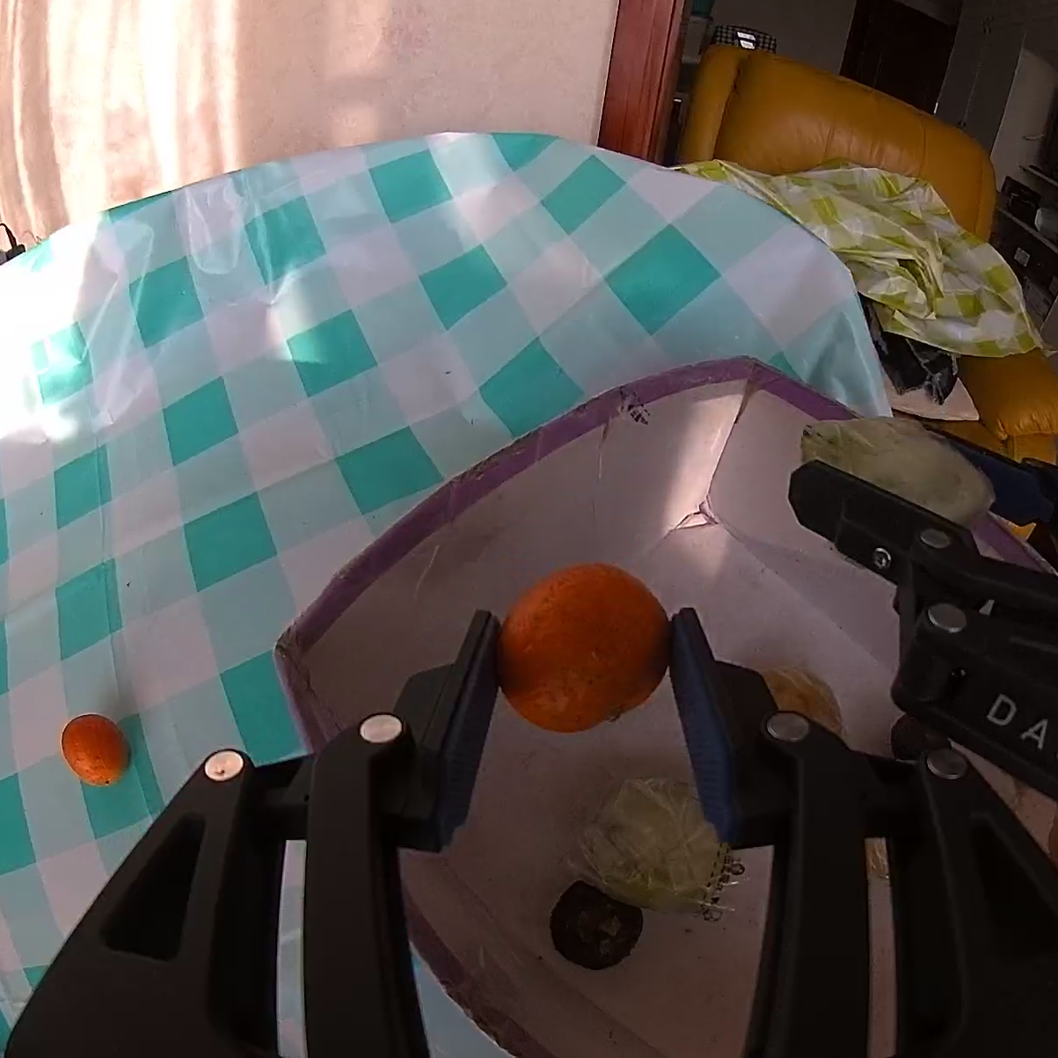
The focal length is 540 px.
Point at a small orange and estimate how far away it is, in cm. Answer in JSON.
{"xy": [582, 646], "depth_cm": 10.2}
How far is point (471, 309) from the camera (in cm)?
37.3
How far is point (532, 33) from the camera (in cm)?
46.2
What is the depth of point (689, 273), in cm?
29.6
